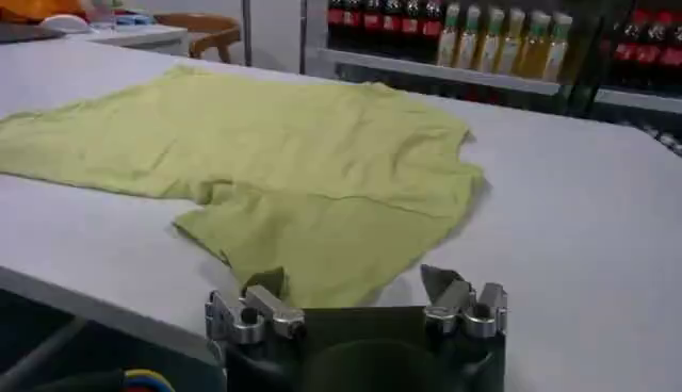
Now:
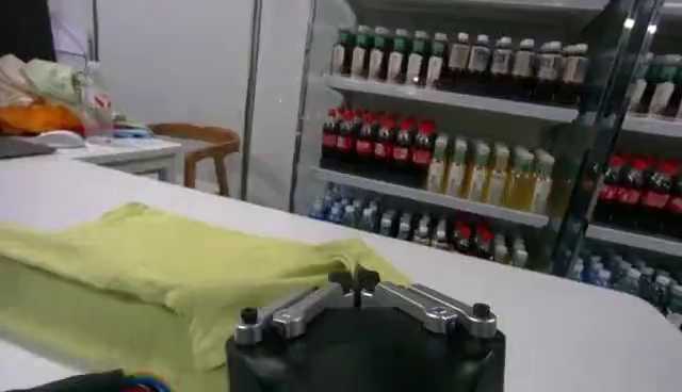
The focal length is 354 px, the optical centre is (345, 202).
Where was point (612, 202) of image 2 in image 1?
[627, 63]
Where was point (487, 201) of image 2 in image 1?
[498, 72]
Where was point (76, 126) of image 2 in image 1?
[77, 11]
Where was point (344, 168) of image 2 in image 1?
[352, 47]
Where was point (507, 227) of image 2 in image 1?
[517, 98]
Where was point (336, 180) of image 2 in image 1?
[344, 60]
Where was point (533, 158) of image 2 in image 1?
[549, 21]
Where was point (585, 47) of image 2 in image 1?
out of view
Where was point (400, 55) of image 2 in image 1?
out of view
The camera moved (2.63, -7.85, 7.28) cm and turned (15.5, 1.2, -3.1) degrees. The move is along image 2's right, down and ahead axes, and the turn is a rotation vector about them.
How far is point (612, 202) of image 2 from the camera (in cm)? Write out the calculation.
In image 1: (627, 63)
Lens distortion: small
With the camera's turn undone = (627, 63) rotated by (-15.5, -1.2, 3.1) degrees = (603, 180)
Disparity in y = 180 - 202 = -22 px
Pixels from centre = 180 - 202 = -22 px
Depth = (focal length * move down - pixels from centre * move ahead) / disparity = (354 * (-7.85) - (-22) * 7.28) / (-22) = (-2778.9 - (-160.16)) / (-22) = -2618.74 / (-22) = 119.0 cm
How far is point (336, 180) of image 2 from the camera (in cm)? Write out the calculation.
In image 1: (344, 60)
Lens distortion: small
With the camera's turn undone = (344, 60) rotated by (-15.5, -1.2, 3.1) degrees = (342, 162)
Disparity in y = 162 - 180 = -18 px
Pixels from centre = 162 - 202 = -40 px
Depth = (focal length * move down - pixels from centre * move ahead) / disparity = (354 * (-7.85) - (-40) * 7.28) / (-18) = (-2778.9 - (-291.2)) / (-18) = -2487.7 / (-18) = 138.2 cm
